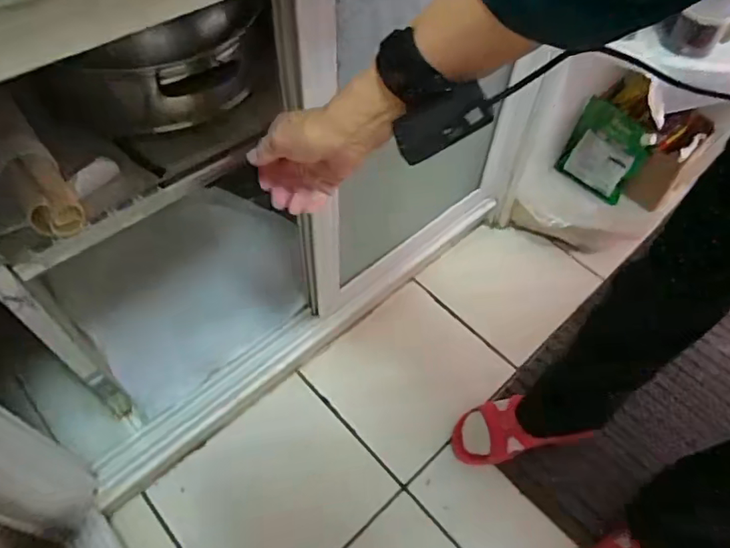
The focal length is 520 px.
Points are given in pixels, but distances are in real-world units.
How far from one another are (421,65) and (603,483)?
0.768 metres

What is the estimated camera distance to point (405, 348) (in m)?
0.998

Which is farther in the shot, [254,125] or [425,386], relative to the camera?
[425,386]

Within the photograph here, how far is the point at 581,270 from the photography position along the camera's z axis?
113.0cm

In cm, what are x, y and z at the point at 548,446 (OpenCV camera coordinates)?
(31.5, 29.5, 87.6)

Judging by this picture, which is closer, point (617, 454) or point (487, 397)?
point (617, 454)

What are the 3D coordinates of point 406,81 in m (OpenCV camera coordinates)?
(0.031, -0.142, 0.383)

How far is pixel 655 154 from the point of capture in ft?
3.399

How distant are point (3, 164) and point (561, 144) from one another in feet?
3.154

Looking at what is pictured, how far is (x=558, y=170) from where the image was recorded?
111.6 centimetres

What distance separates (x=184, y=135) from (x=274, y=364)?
40.4cm

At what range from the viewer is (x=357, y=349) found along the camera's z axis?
3.230 feet

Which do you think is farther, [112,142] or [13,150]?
[112,142]

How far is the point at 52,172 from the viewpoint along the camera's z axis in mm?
565

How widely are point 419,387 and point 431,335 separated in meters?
0.104

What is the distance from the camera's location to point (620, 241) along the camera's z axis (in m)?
1.124

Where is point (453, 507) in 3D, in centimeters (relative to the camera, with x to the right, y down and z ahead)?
(14.5, 37.9, 83.8)

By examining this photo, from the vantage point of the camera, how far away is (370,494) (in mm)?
848

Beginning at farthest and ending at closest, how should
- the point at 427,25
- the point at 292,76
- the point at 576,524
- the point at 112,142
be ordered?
the point at 576,524
the point at 112,142
the point at 292,76
the point at 427,25

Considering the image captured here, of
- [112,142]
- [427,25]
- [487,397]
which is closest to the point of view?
[427,25]

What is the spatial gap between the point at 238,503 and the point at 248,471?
0.050m

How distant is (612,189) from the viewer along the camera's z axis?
108.5cm

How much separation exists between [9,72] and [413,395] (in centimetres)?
80.9
